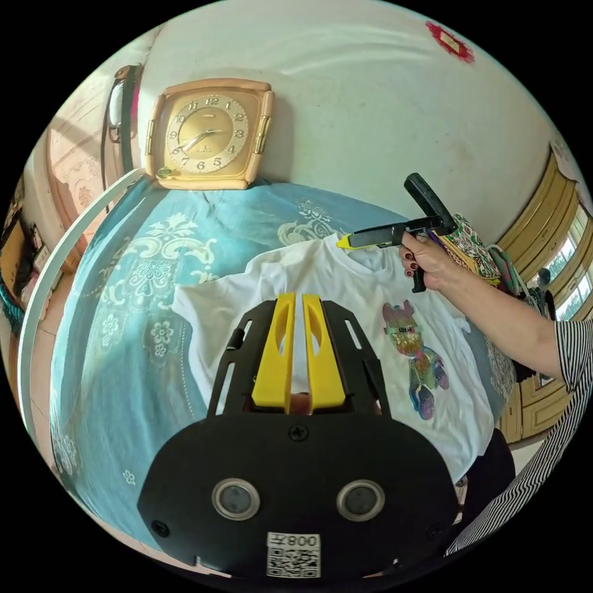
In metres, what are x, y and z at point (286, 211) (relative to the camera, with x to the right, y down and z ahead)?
(-0.037, -0.255, 0.454)

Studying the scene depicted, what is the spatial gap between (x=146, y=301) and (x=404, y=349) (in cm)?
49.4

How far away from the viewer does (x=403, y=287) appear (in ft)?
1.355

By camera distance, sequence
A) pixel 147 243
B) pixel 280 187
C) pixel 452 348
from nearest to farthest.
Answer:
1. pixel 147 243
2. pixel 452 348
3. pixel 280 187

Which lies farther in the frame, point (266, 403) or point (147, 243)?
point (147, 243)

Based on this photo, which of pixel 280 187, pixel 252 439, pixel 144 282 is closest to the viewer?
pixel 252 439

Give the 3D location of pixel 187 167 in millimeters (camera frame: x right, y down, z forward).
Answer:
(-359, -428, 382)

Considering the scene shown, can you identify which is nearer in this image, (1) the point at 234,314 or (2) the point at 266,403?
(2) the point at 266,403

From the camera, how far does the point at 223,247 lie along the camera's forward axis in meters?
0.332

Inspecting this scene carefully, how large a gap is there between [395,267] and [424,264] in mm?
252

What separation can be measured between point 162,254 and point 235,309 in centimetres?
21.1

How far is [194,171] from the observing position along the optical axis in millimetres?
400

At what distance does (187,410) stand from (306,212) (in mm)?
534

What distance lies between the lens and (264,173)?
1.754ft

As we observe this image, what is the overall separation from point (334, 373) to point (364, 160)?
763 mm

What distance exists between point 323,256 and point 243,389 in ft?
1.152

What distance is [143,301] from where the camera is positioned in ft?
0.739

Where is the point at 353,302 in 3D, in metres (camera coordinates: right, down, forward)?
(0.108, 0.001, 0.340)

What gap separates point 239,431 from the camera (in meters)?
0.046

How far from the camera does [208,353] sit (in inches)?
7.89

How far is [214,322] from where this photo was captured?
23.4 centimetres

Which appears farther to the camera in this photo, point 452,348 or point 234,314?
point 452,348

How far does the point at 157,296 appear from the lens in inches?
9.43
